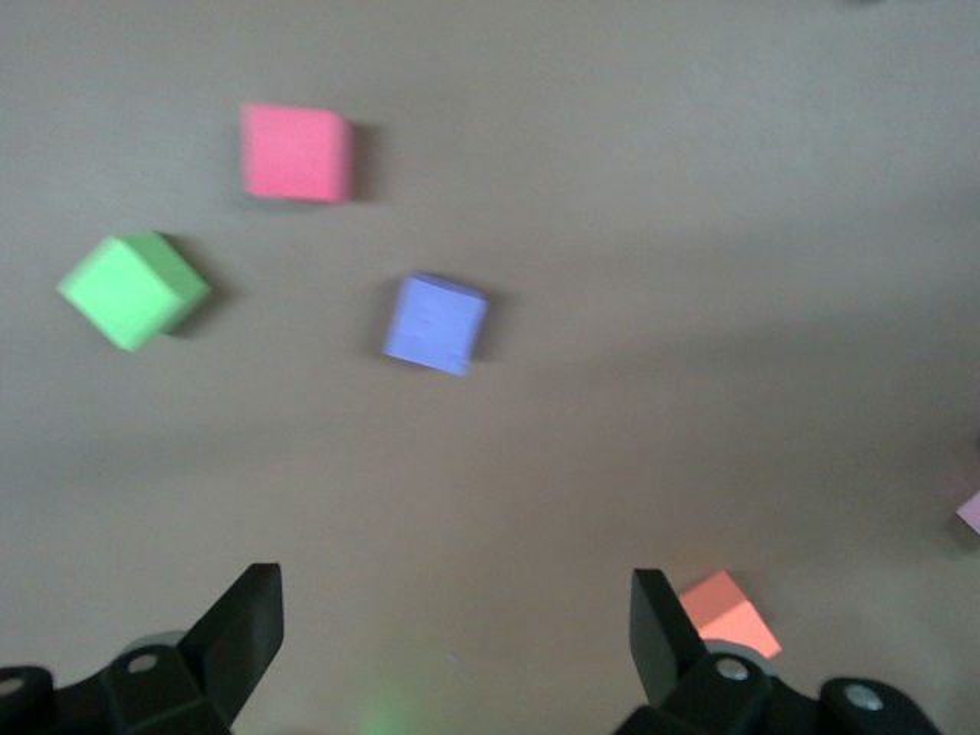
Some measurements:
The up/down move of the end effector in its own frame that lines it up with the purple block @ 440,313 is 8 centimetres up.
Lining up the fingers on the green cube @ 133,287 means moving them 25 centimetres left and 10 centimetres up.
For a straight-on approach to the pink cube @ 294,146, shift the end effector 13 centimetres left and 20 centimetres up.
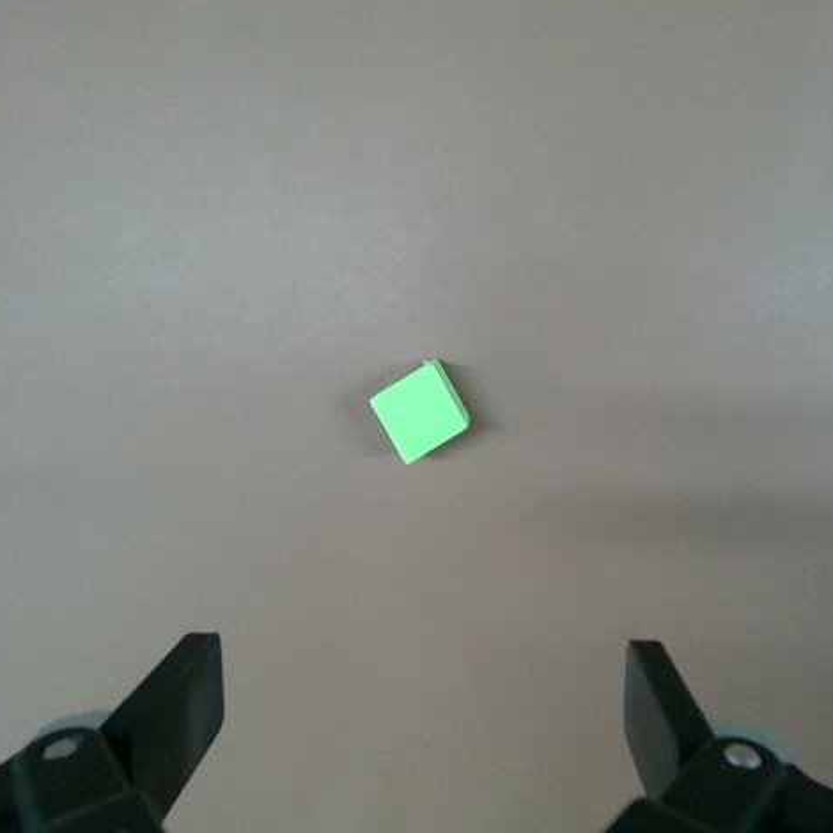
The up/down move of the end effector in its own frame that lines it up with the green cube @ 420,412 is 3 centimetres up.
